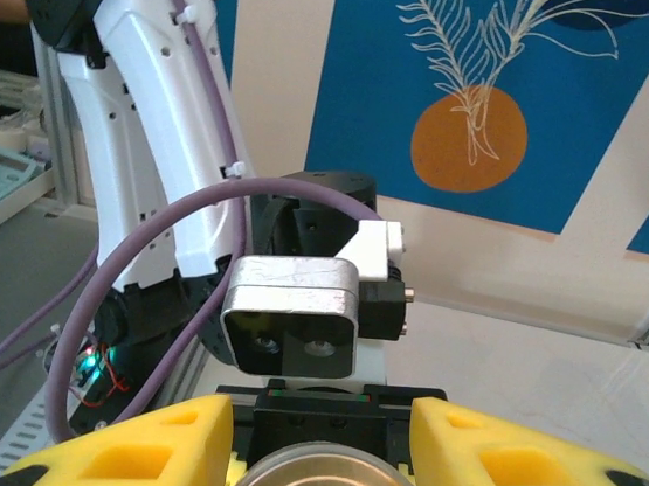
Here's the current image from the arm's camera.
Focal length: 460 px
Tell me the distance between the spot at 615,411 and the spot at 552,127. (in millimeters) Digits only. 391
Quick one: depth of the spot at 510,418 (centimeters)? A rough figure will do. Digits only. 56
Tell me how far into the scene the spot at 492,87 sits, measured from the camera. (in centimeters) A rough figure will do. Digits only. 62
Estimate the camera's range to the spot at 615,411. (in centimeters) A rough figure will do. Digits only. 60
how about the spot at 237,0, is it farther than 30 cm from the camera Yes.
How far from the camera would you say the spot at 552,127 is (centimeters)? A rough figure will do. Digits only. 64
